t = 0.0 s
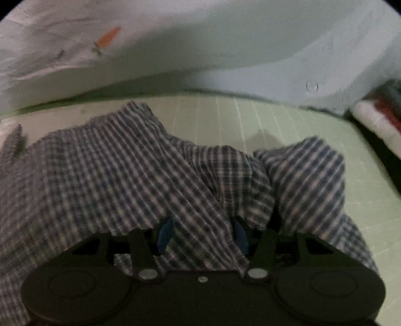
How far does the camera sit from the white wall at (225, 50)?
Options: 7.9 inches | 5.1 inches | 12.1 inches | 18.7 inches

12.1 inches

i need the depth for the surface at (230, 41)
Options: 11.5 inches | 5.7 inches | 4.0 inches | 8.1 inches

11.5 inches

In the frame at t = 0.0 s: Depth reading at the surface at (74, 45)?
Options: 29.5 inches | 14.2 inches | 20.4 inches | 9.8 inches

9.8 inches

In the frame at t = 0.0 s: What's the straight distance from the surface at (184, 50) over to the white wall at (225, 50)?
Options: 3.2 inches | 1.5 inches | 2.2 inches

3.2 inches

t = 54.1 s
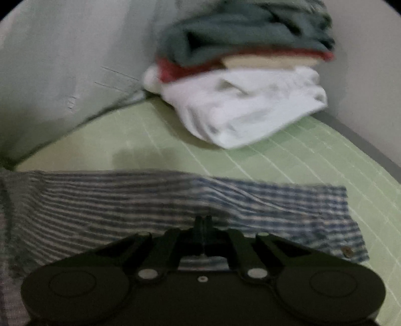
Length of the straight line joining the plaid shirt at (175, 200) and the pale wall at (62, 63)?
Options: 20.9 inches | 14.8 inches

14.8 inches

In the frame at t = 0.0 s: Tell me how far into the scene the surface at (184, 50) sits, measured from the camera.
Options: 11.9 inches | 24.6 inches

11.9 inches

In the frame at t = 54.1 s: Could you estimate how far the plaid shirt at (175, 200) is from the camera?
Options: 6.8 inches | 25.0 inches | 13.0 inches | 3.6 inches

6.8 inches

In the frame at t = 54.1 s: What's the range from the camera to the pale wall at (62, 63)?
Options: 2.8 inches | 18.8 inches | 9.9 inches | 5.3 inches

9.9 inches

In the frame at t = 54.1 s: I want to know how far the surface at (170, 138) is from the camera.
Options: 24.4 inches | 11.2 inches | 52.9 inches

11.2 inches

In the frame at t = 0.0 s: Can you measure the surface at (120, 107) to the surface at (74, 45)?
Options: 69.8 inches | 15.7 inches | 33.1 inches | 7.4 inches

7.4 inches

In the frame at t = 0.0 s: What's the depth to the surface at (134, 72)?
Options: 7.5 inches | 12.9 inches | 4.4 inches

12.9 inches

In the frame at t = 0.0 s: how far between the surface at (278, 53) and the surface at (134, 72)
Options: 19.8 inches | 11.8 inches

11.8 inches

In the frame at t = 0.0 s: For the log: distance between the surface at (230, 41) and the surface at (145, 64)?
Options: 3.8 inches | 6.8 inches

6.8 inches

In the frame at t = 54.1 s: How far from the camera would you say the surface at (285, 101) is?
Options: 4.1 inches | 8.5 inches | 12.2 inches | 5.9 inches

8.5 inches

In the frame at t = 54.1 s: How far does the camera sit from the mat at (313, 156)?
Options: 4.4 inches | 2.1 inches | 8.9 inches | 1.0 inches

8.9 inches

